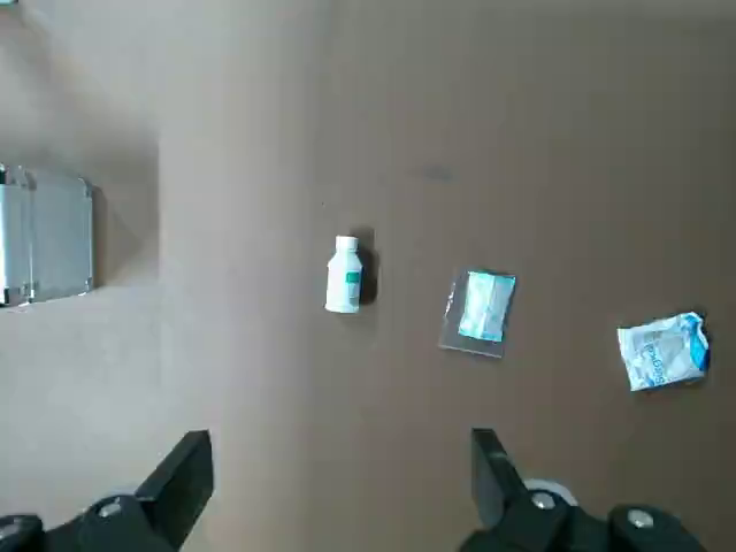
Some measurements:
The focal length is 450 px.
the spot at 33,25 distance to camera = 23.9 inches.
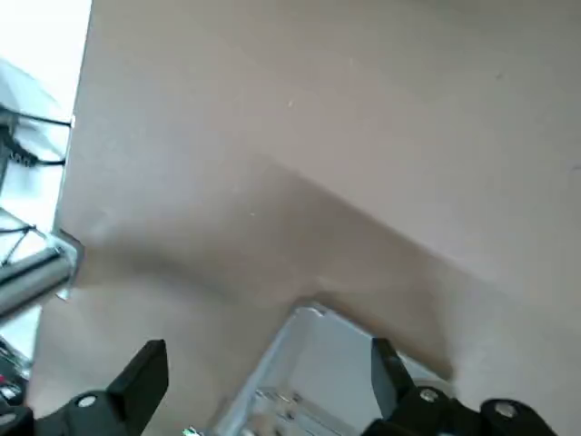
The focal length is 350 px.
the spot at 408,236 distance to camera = 11.3 inches.
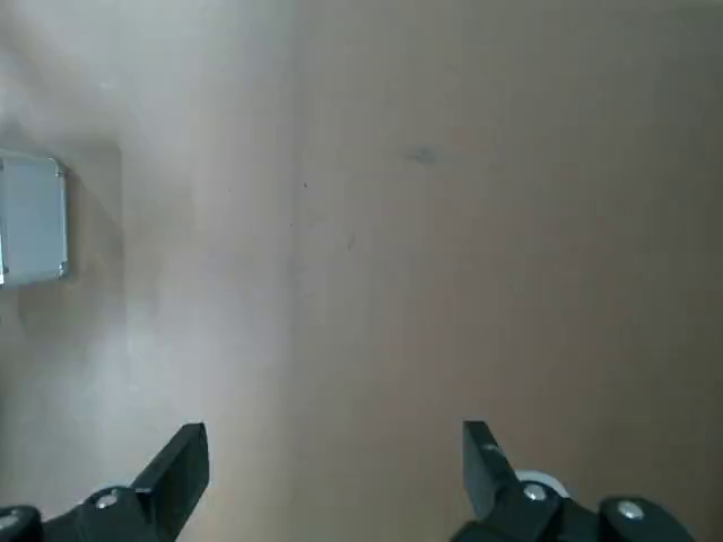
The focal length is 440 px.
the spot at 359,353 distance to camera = 24.3 inches.
